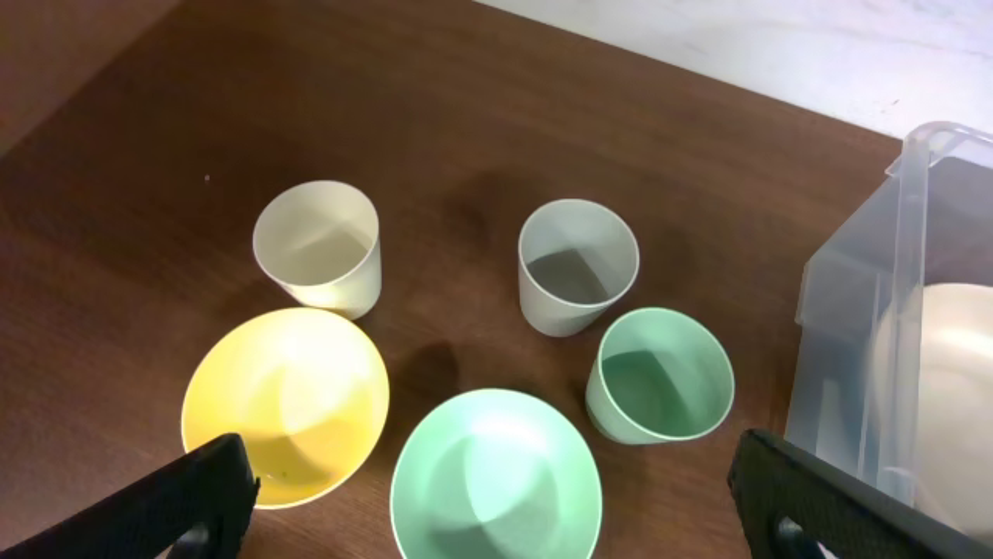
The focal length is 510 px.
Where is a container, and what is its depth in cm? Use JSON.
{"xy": [869, 295], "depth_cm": 28.6}
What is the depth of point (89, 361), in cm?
35.5
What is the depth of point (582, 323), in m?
0.34
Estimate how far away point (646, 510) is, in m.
0.33
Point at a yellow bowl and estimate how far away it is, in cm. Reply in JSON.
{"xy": [286, 406], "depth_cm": 34.5}
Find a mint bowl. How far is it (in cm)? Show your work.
Pixel: (495, 475)
Opposite edges: (393, 473), (598, 473)
Apparent size = 598 − 393 = 205 px
True size ≈ 12.1 cm
Depth = focal length × true size / apparent size = 510 × 12.1 / 205 = 30.1 cm
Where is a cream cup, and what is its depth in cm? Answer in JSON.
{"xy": [318, 246], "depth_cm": 36.3}
